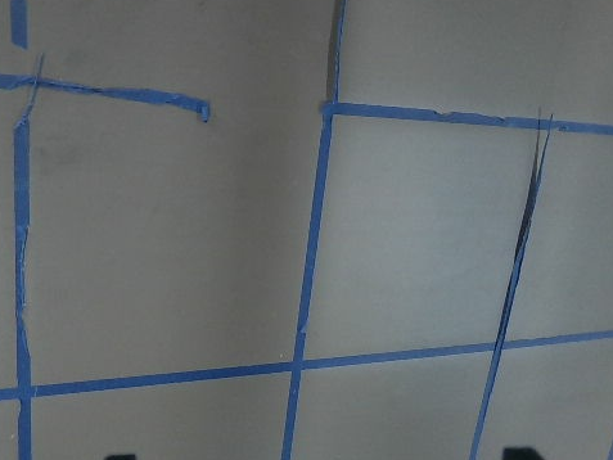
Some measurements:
Operator: Quick sanity check: the spot at (75, 107) more than 20 inches out from the camera?
Robot: no
Operator: What distance separates the spot at (383, 398) from the camera? Reply in plain English.
Robot: About 24.2 inches.
Operator: Can you tell how far the spot at (244, 93) is from the camera? Reply in plain English.
Robot: Its depth is about 18.5 inches.
Operator: From this vantage point, how far off is the spot at (447, 63)? Reply in plain English.
Robot: Around 21.1 inches.
